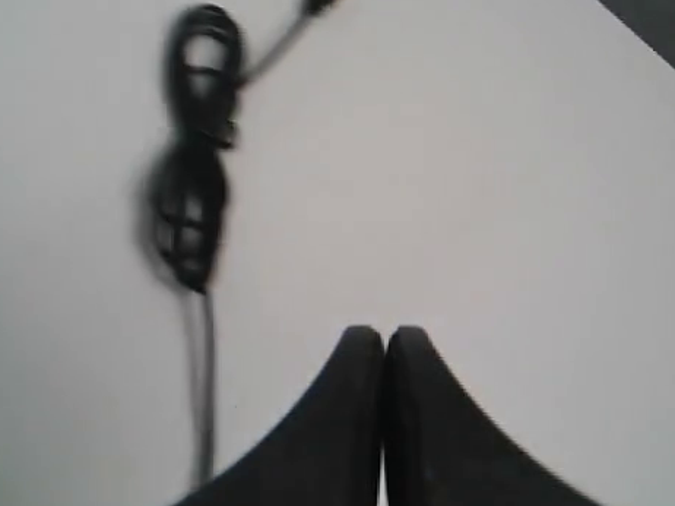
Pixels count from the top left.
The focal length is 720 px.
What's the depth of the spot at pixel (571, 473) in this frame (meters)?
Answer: 0.273 meters.
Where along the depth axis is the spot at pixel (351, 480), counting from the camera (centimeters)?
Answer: 7.1 centimeters.
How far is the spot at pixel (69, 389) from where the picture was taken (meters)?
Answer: 0.233 meters.
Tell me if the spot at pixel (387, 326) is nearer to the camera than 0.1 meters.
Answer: Nope.
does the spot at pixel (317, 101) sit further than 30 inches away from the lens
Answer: Nope.
